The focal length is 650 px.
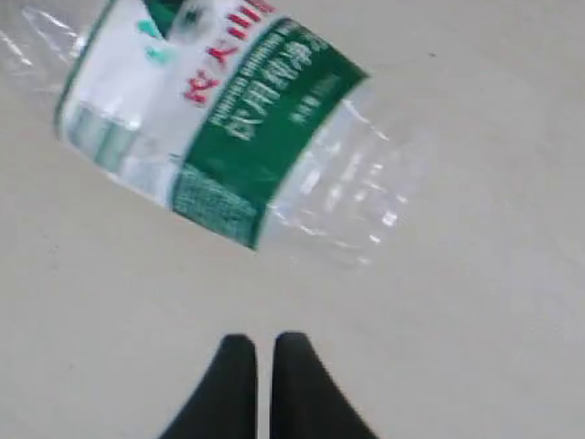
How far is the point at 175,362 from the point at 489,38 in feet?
0.683

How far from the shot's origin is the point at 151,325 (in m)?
0.316

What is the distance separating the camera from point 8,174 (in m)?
0.326

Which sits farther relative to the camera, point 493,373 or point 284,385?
point 493,373

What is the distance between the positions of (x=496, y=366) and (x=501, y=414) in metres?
0.021

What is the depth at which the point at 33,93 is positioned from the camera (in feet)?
1.059

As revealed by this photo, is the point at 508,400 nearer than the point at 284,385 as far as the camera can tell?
No

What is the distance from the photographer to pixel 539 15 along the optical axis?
286mm

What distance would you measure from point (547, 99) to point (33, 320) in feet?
0.870

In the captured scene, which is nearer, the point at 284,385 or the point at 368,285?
the point at 284,385

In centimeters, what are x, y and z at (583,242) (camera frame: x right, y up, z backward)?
(12.5, -1.0, -28.6)

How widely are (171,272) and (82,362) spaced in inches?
2.55

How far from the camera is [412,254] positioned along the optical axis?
29.7 cm

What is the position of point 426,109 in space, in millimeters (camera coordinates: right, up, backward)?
(60, 49, -294)

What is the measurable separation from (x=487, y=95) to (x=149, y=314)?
0.188 meters

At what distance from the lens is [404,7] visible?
294 millimetres

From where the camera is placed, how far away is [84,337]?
321mm

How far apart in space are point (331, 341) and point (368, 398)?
0.031m

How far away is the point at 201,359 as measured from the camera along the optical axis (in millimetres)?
312

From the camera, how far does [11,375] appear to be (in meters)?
0.328

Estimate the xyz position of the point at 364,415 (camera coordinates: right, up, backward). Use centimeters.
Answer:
(3.3, -9.0, -30.1)
